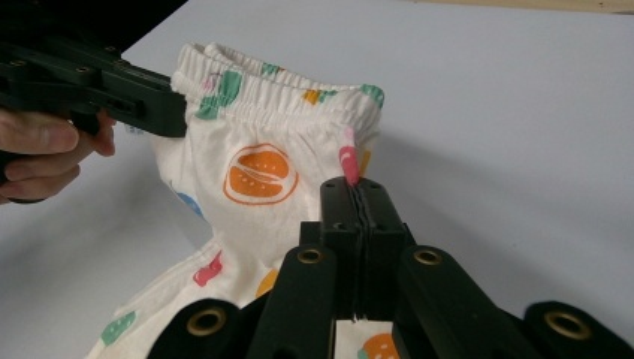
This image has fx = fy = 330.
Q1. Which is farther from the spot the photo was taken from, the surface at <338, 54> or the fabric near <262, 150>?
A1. The surface at <338, 54>

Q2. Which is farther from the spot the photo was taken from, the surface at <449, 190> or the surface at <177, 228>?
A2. The surface at <177, 228>

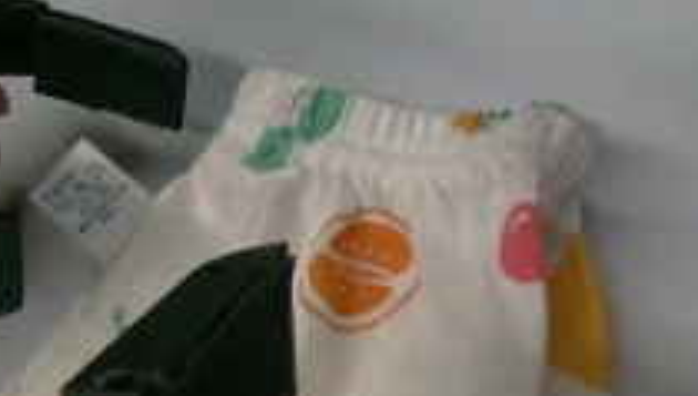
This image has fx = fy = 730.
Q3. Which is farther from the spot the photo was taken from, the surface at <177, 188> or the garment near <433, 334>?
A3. The surface at <177, 188>

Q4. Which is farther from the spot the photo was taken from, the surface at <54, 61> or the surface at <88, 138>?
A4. The surface at <88, 138>

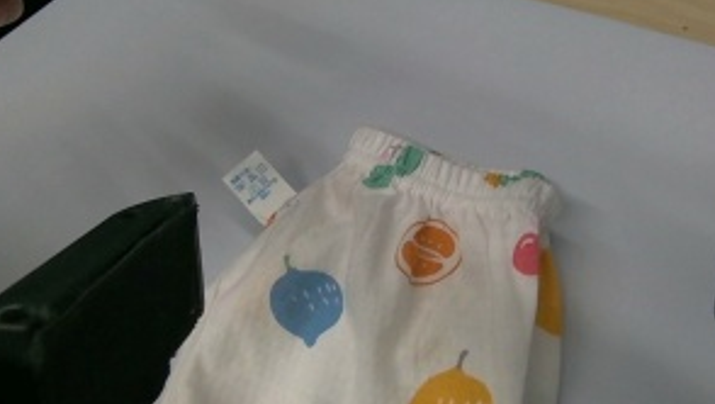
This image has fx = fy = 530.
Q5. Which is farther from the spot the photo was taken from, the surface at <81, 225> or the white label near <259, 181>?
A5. The surface at <81, 225>

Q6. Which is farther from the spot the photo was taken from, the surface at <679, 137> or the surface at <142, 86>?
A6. The surface at <142, 86>

